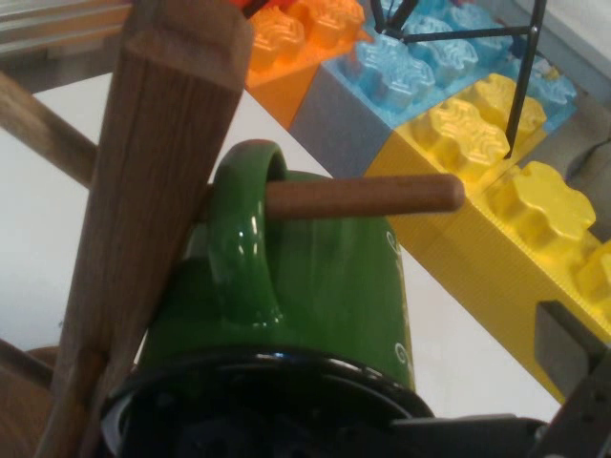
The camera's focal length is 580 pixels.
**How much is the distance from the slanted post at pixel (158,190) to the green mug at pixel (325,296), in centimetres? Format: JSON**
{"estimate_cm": 4.8}

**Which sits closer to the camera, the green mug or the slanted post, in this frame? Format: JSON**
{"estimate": "slanted post"}

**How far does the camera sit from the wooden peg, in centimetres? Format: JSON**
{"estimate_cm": 12.9}

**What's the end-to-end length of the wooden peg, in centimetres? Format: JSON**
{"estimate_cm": 4.4}

